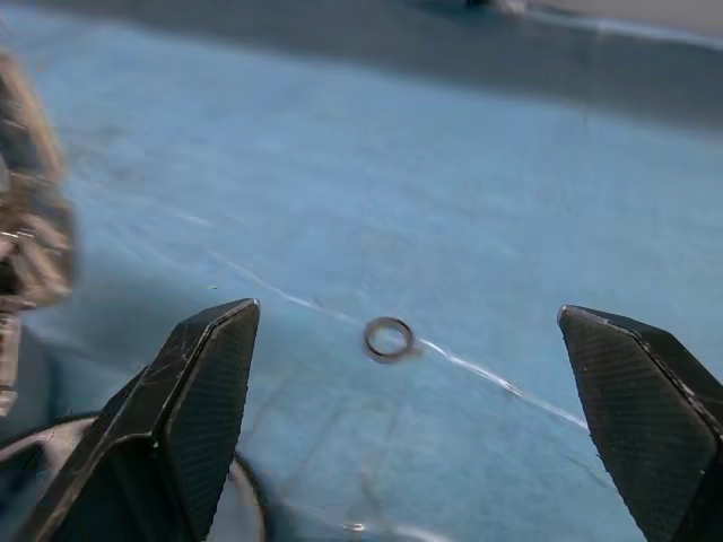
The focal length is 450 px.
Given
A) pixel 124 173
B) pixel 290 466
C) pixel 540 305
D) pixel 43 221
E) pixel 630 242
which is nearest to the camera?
pixel 43 221

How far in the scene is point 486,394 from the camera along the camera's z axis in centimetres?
16.8

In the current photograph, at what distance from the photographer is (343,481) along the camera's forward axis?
145 mm

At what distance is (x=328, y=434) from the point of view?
156mm

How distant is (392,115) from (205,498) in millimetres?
293

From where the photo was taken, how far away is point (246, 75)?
36.2 cm

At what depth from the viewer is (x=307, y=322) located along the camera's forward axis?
19.0 centimetres

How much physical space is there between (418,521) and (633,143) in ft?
0.94

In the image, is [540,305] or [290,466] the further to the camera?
[540,305]

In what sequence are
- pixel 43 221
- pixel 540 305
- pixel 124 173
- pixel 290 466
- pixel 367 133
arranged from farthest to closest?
1. pixel 367 133
2. pixel 124 173
3. pixel 540 305
4. pixel 290 466
5. pixel 43 221

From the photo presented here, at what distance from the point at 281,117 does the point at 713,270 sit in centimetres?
26.9

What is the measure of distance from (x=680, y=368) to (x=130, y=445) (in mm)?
82

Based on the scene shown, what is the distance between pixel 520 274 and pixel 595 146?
0.14m

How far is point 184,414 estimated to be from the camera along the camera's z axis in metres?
0.07

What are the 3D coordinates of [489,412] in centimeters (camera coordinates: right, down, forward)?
(4.9, 5.1, 16.3)

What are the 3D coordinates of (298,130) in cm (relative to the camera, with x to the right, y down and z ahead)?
(-3.9, -9.7, 30.0)

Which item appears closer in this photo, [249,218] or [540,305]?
[540,305]

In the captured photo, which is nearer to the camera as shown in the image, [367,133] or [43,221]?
[43,221]

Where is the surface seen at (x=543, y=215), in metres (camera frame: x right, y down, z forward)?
(0.103, -0.032, 0.243)

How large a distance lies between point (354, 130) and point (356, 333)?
0.17 meters

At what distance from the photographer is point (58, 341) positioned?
17.8cm

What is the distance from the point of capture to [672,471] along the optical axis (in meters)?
0.07

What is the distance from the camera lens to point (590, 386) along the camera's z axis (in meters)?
0.09
